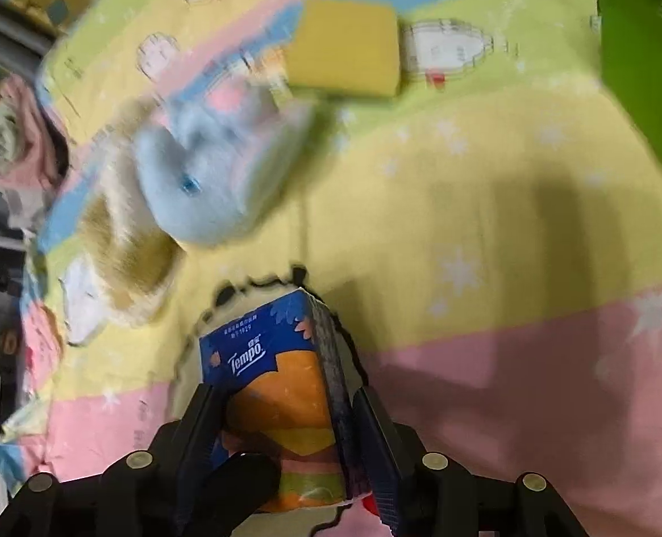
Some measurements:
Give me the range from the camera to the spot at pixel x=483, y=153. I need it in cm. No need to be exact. Roughly 15cm from the viewpoint.
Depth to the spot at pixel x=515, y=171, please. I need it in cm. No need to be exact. Roughly 14cm from the viewpoint.
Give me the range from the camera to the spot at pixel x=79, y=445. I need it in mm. I'd estimate 220mm.
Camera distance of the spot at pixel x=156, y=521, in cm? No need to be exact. Around 5cm.
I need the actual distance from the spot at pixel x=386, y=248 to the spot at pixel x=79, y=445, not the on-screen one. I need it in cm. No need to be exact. Roughly 30cm.
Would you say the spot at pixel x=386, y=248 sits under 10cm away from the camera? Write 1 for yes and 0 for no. 0
